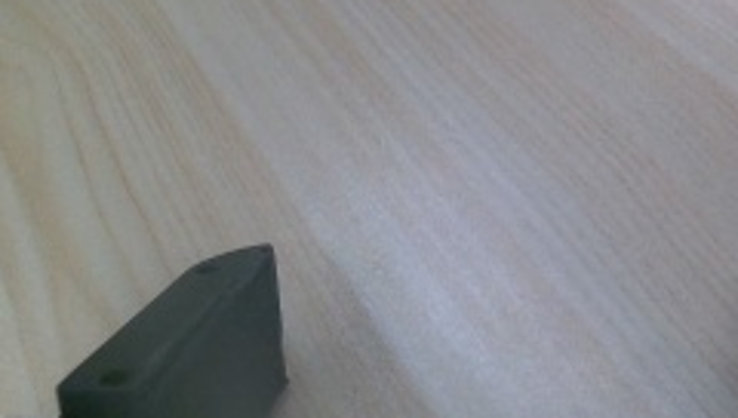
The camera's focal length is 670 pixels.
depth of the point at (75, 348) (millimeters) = 115
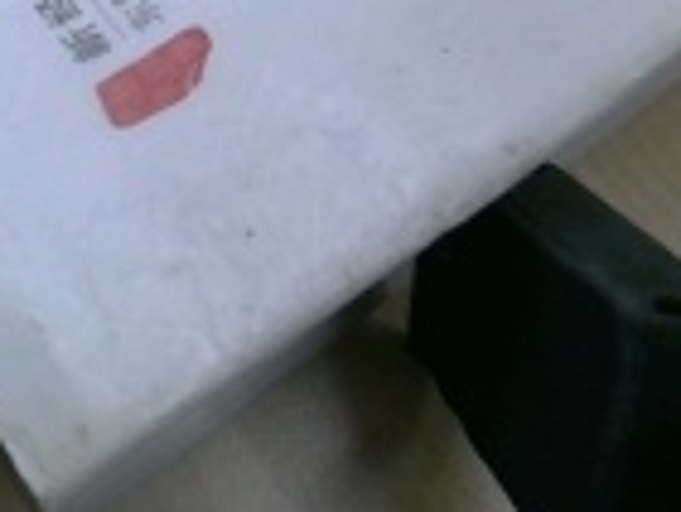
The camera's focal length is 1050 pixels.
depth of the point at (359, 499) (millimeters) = 110
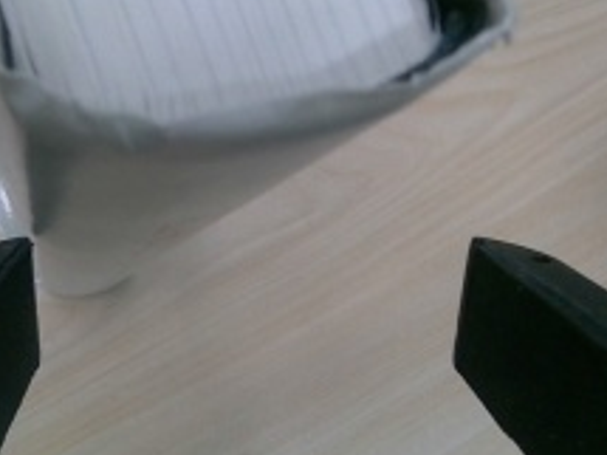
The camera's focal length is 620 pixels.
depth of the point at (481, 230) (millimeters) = 314
